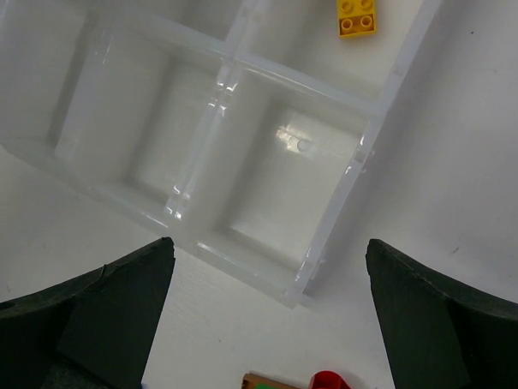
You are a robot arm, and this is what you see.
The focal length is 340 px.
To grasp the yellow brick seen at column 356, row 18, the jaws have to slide right.
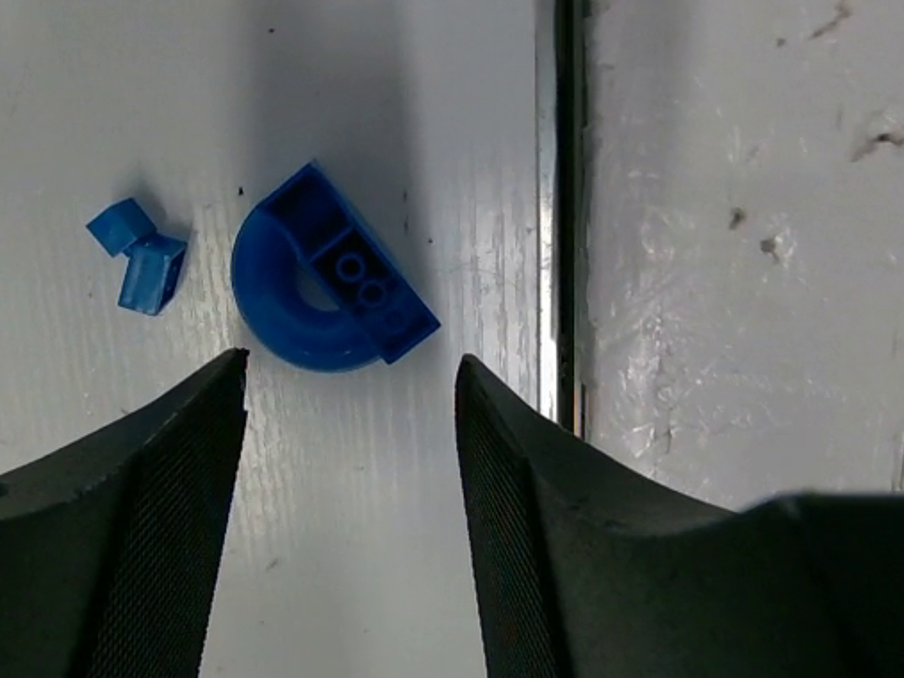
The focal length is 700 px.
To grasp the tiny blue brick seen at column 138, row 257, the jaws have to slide left.
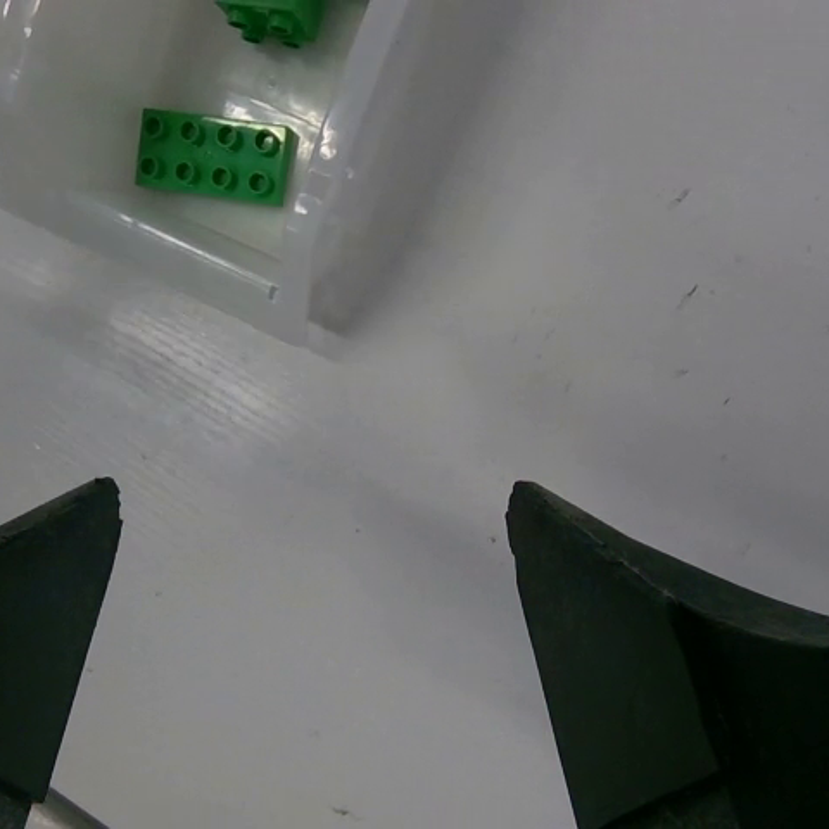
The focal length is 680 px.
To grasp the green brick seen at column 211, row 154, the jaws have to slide left.
